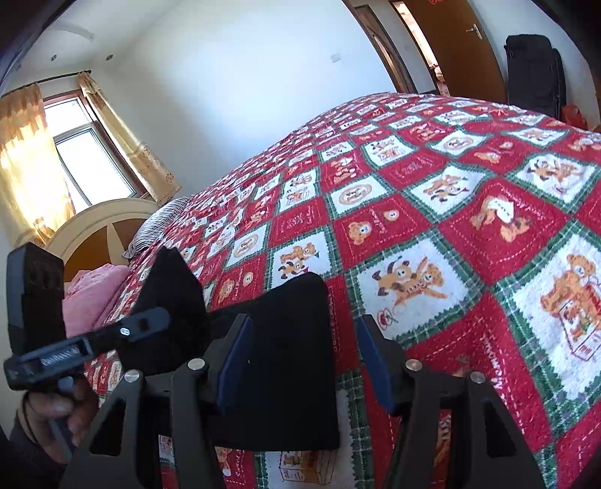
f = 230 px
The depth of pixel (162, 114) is 181.7 centimeters.
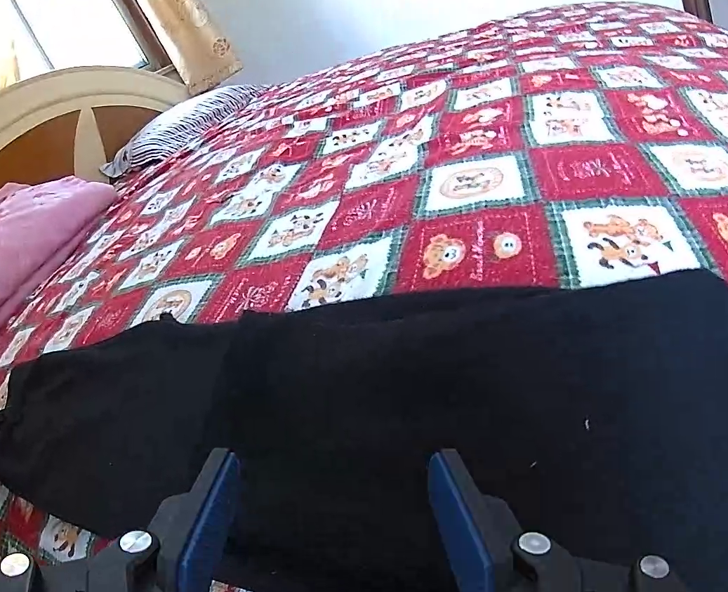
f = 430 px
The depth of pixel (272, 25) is 209.7 centimeters.
